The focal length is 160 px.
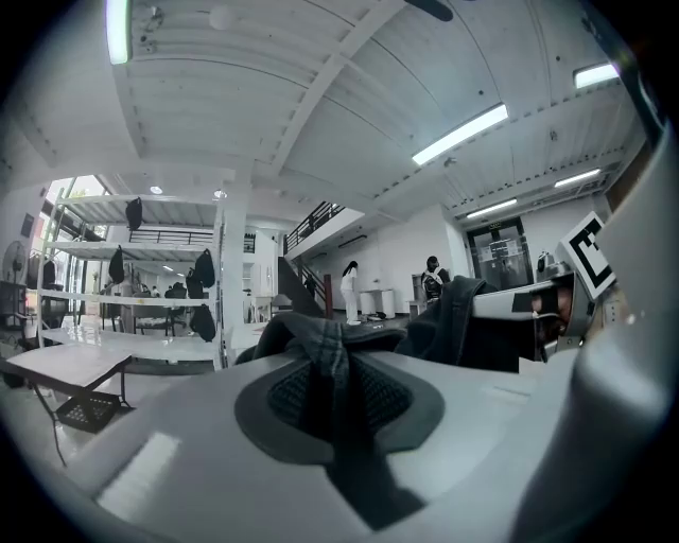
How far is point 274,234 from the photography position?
7.876 meters

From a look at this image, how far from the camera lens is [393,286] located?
13.149 feet

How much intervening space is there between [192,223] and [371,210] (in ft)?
9.748

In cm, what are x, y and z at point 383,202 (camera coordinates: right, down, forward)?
(92.9, -131.0, 294.6)

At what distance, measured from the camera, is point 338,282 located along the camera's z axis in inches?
222.63

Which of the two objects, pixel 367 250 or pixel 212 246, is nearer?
pixel 212 246

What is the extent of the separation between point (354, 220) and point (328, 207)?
185.0 centimetres

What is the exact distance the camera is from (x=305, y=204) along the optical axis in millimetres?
8123

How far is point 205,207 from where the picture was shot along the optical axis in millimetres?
1145

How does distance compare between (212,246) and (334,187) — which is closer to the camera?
(212,246)

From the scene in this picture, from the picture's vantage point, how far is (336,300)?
5.708 metres

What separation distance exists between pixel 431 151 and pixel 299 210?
7378 millimetres

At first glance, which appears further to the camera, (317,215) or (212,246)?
(317,215)

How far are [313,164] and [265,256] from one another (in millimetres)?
3084

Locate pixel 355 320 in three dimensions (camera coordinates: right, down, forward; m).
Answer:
(0.455, 1.218, 3.586)

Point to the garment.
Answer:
(328, 365)

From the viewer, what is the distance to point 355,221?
360.3cm

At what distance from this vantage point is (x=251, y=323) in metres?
1.514
